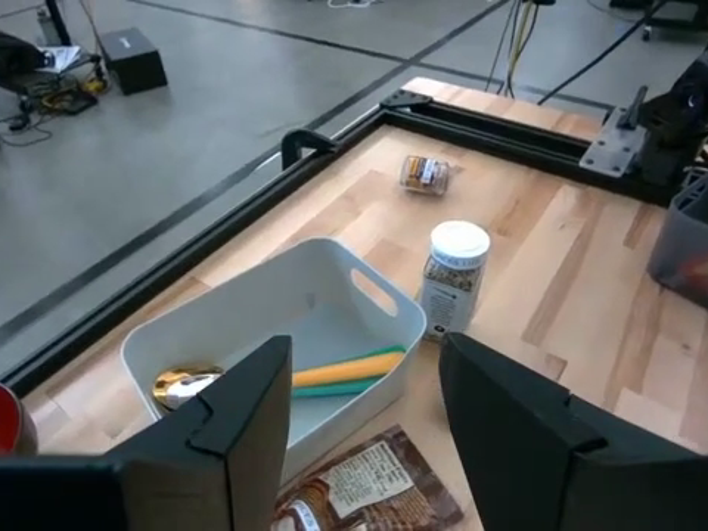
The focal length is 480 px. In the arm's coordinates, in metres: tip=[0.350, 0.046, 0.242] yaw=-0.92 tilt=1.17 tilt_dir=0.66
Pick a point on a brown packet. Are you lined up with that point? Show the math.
Brown packet: pixel (356, 487)
Going straight down, the gripper lands: below the picture
Error right in the picture ~ 0.003 m
Error up in the picture ~ 0.072 m
Picture right, in the arm's axes = (cos(yaw), sin(yaw)) = (cos(-0.92), sin(-0.92)) = (0.606, -0.796)
Picture up, in the arm's axes = (-sin(yaw), cos(yaw)) = (0.796, 0.606)
Move = error right * picture right + error up * picture up = 0.003 * (0.606, -0.796) + 0.072 * (0.796, 0.606) = (0.059, 0.041) m
Target = tip + move = (0.350, 0.046) + (0.059, 0.041) = (0.409, 0.087) m
Length of the move = sqrt(0.059**2 + 0.041**2) = 0.072 m
Lined up (within 0.02 m)? 0.072 >= 0.02, so no
